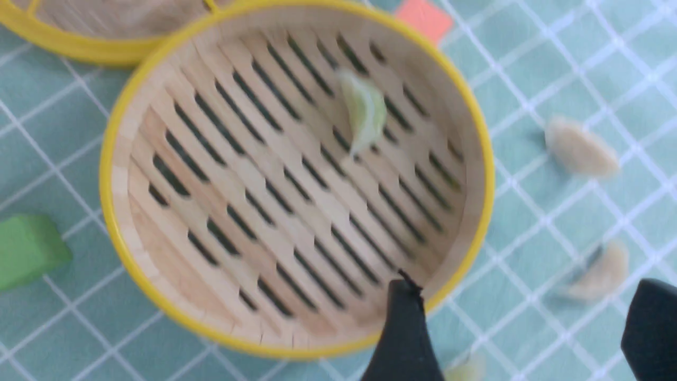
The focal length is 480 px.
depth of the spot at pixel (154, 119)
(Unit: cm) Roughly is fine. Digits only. 28
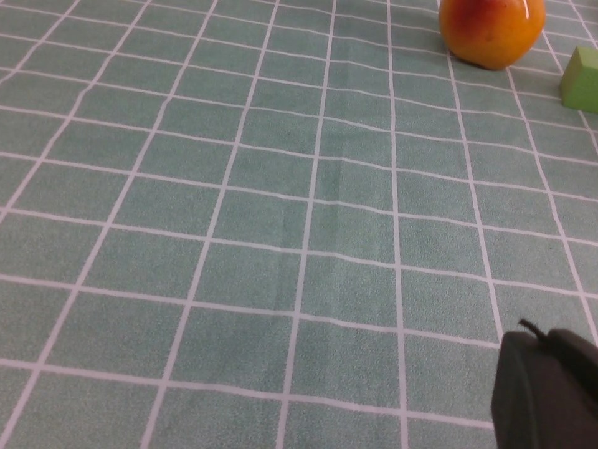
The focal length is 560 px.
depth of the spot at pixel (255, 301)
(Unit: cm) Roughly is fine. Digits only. 25
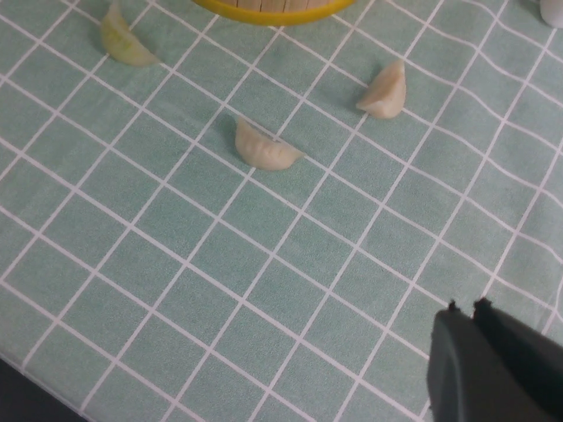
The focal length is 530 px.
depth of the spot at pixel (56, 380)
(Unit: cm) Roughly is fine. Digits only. 34
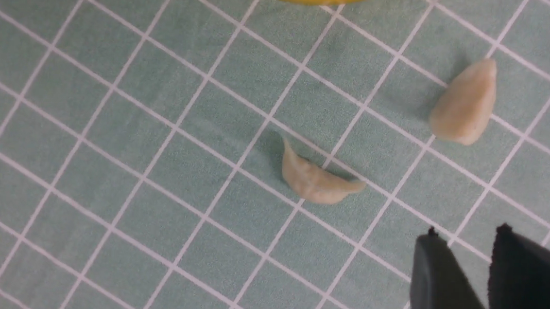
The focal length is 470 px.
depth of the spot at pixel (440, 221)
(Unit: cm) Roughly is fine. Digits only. 30
